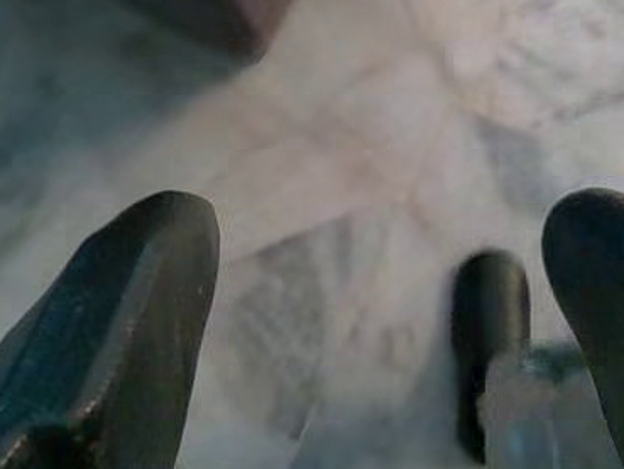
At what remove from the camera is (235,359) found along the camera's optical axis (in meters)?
0.683

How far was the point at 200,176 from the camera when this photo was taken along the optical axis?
27.25 inches

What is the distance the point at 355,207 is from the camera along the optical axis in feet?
2.180

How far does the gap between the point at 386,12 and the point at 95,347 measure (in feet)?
2.105

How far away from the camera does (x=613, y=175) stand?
63.3 cm

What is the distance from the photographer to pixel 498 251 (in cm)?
64.6

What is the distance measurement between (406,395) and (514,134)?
26.7 centimetres

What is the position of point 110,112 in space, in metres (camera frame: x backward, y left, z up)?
(-0.742, 0.216, 0.132)

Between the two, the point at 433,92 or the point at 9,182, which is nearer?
the point at 433,92

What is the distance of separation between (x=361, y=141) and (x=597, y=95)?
0.230m

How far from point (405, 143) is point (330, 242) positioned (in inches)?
4.73

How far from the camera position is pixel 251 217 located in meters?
0.681

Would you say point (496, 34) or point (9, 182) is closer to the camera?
point (496, 34)

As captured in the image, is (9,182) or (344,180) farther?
(9,182)

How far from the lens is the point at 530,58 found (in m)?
0.640

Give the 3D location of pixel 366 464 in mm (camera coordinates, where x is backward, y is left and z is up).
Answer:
(-664, -52, -215)

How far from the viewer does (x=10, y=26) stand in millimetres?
845

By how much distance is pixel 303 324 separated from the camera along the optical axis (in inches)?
26.48

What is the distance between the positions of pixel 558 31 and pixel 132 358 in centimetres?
65.7

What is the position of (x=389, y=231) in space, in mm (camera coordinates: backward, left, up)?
(-660, -76, 4)

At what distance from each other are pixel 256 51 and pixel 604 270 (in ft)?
1.877
